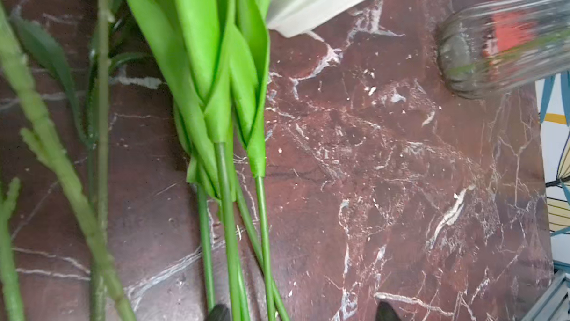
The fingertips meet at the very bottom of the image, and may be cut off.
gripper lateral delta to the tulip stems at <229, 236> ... left: 3.5cm
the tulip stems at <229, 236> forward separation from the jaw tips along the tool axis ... 5.3cm
